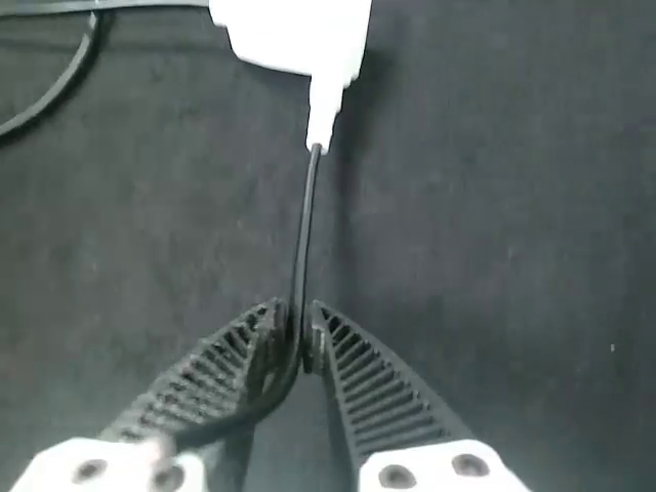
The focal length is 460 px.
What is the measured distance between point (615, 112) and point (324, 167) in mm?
99

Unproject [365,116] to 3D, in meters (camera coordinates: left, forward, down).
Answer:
(-0.015, 0.163, -0.043)

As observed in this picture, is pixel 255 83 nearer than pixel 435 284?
No

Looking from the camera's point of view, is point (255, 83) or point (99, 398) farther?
point (255, 83)

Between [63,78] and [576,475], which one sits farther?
[63,78]

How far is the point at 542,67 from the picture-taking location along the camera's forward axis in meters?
0.16

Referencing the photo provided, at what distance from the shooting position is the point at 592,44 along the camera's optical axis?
0.16 meters

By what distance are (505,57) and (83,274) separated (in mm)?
164

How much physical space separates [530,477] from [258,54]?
160mm

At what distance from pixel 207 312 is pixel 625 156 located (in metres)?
0.14

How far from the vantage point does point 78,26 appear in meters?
0.18

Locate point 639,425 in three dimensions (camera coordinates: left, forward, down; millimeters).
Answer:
(-92, 134, 54)

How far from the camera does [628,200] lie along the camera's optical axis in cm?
14.9

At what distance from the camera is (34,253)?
0.532 feet

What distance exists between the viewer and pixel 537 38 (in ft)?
0.54

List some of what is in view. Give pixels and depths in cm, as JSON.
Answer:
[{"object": "white two-prong plug", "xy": [292, 35], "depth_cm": 15.3}]

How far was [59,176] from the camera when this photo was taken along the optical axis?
0.551 ft

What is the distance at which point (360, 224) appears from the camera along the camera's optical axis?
155 millimetres
